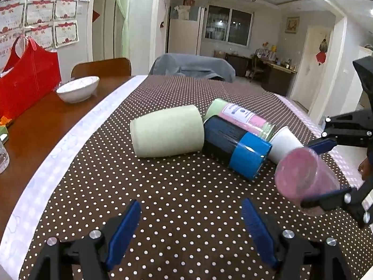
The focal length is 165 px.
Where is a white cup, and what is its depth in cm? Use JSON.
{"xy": [285, 145], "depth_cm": 24.5}
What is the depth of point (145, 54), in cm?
188.9
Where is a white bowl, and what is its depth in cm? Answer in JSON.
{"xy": [79, 89], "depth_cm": 39.4}
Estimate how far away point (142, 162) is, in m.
0.255
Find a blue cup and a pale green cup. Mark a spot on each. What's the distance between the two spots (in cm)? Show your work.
Blue cup: at (237, 146), depth ≈ 22.4 cm
Pale green cup: at (168, 135), depth ≈ 23.3 cm
Gap in the image plane ≈ 9.9 cm
Depth gap = 23.3 - 22.4 = 0.9 cm
Distance = √(gap in the image plane² + depth gap²) = √(9.9² + 0.9²) = 9.9 cm
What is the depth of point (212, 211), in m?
0.200
